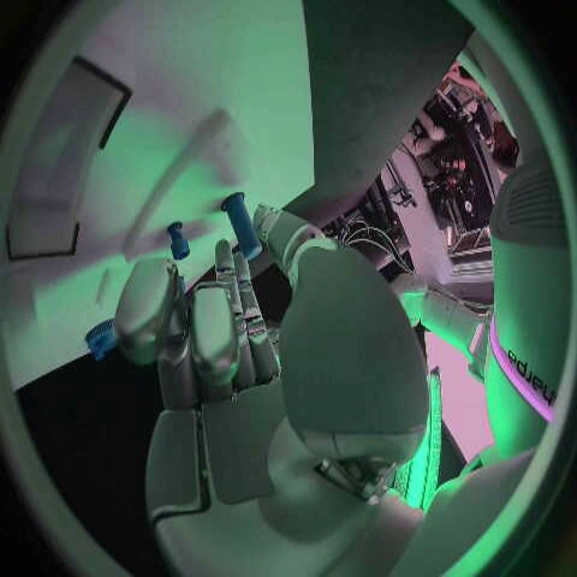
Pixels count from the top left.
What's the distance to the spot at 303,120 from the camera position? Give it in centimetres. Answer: Approximately 9.8cm.
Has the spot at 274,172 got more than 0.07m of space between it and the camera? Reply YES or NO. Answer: YES.
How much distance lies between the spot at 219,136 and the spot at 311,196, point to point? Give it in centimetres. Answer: Approximately 21.2cm.
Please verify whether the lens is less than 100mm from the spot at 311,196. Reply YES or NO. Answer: NO.
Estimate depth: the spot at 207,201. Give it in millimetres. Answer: Approximately 107mm.
